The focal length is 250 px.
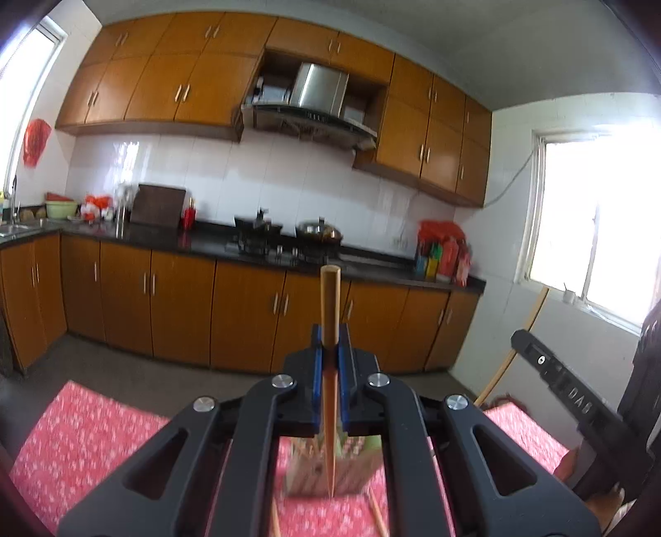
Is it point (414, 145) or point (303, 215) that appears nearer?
point (414, 145)

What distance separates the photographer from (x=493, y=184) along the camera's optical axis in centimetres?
177.9

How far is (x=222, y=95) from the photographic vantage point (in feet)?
3.85

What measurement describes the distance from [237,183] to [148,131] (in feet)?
2.83

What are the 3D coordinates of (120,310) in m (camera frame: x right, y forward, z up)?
(-1.243, 1.112, -0.242)

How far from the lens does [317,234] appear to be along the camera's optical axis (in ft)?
5.08

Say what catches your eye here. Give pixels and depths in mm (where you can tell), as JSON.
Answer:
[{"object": "perforated green utensil holder", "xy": [355, 474], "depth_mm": 275}, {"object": "wooden chopstick", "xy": [329, 371]}]

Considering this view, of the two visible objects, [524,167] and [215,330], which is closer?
[215,330]

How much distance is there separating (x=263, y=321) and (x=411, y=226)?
148.9 centimetres

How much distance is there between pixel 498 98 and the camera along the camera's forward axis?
4.929 feet

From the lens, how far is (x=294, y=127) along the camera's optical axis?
4.868 ft

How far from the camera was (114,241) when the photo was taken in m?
1.02

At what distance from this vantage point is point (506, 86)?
1299 millimetres

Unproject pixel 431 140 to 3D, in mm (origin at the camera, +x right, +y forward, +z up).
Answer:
(756, 1610, 961)

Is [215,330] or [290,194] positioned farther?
[290,194]

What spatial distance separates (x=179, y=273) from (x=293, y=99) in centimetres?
126.3

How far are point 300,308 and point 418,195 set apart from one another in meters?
1.47

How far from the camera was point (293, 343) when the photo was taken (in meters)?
1.47
